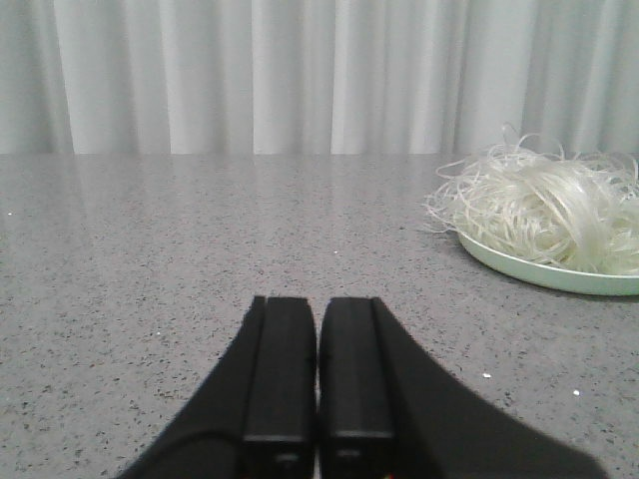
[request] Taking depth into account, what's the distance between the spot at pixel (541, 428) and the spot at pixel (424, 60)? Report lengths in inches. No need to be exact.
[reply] 25 inches.
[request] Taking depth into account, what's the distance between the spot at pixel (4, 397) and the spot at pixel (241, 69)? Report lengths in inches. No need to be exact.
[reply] 24 inches.
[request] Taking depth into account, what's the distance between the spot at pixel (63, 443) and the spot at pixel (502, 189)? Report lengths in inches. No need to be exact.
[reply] 13 inches.
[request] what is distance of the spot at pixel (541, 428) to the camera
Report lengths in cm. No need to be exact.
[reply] 23 centimeters.
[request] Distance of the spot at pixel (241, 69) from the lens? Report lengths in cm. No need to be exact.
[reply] 76 centimeters.
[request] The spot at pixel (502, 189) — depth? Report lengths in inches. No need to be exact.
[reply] 15 inches.
